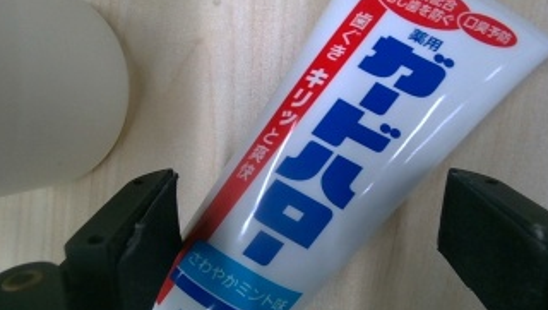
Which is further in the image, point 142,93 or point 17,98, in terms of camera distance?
point 142,93

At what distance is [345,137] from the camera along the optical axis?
0.319 ft

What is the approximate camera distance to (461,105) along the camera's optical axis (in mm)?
99

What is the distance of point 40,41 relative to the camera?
0.090 m

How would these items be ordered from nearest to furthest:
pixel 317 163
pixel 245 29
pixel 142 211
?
pixel 142 211
pixel 317 163
pixel 245 29

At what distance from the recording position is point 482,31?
0.100 m

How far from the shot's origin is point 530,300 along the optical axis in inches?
2.60

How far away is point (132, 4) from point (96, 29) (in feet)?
0.070

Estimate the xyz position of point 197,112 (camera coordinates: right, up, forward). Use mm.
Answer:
(-27, 15, 131)

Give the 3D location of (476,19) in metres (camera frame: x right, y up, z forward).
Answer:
(0.054, 0.036, 0.100)

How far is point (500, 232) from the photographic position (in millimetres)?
73

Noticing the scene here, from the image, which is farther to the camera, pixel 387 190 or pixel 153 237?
pixel 387 190

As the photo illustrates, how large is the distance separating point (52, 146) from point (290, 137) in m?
0.066

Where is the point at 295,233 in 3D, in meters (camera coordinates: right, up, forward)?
(0.005, -0.020, 0.095)

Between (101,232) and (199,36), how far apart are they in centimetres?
8.4

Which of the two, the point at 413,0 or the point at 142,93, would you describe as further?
the point at 142,93

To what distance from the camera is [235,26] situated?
0.418 feet

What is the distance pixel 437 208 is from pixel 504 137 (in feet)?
0.098

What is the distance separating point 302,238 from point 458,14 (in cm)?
7.3

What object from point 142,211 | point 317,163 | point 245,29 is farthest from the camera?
point 245,29

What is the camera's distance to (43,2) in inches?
3.73

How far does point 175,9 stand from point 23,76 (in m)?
0.061

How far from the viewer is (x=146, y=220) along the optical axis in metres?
0.074
